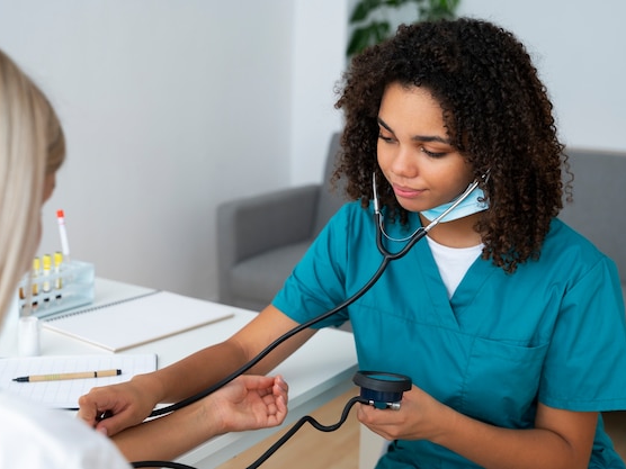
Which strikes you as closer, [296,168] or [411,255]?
[411,255]

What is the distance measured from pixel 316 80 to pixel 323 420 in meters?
2.23

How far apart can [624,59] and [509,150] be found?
2414 millimetres

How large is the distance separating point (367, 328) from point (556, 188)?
338 mm

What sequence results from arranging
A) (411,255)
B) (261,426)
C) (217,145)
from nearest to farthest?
(261,426) → (411,255) → (217,145)

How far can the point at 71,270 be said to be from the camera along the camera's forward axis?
1.51 m

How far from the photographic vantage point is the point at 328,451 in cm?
217

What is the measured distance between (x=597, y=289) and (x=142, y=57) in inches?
81.3

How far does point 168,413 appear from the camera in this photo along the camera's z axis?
1040mm

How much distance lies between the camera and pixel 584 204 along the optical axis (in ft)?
8.60

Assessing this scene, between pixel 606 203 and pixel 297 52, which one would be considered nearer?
pixel 606 203

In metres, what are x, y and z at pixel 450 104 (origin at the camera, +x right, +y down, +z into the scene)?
(0.17, -0.17, 1.05)

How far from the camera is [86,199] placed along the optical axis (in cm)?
268

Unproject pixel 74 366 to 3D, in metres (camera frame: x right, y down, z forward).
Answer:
(-0.34, 0.19, 1.18)

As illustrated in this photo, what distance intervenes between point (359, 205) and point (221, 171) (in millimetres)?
1980

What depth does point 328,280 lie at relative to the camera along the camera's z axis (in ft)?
4.18

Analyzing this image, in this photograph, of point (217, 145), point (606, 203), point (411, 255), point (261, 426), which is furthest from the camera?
point (217, 145)

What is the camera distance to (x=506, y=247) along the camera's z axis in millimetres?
1117

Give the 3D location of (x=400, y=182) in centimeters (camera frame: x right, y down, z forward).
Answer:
(11, -7, 109)

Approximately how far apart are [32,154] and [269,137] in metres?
2.87

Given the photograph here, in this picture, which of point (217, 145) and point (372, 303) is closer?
point (372, 303)

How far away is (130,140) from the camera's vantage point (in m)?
2.80

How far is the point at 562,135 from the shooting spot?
3354 millimetres
